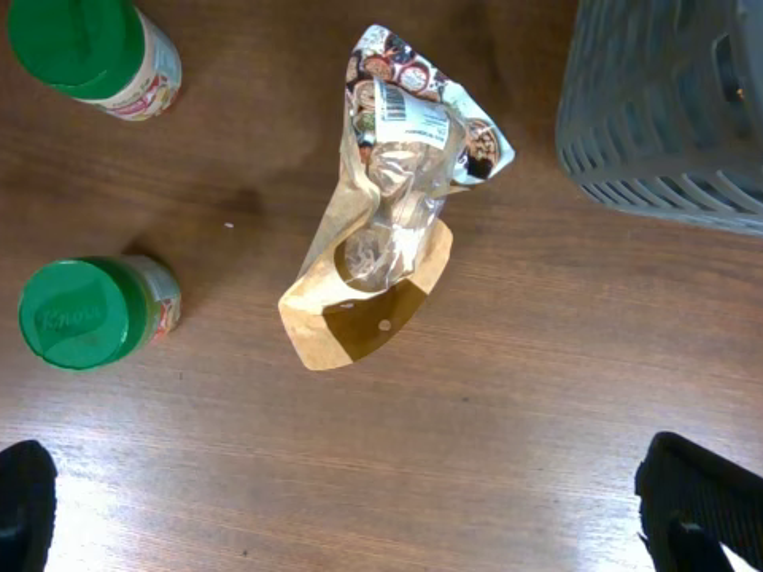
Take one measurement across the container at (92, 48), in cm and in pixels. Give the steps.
Actual size ≈ 9.2 cm
Edges: (19, 60), (178, 60)
Size in pixels = 178 − 19 = 159 px
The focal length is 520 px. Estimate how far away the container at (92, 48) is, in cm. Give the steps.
Distance = focal length × actual size ÷ size in pixels = 520 × 9.2 ÷ 159 = 30.1 cm
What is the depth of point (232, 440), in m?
0.38
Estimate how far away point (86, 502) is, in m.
0.39
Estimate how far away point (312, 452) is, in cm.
38.3
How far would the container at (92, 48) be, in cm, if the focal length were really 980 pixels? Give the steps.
Distance = focal length × actual size ÷ size in pixels = 980 × 9.2 ÷ 159 = 56.7 cm
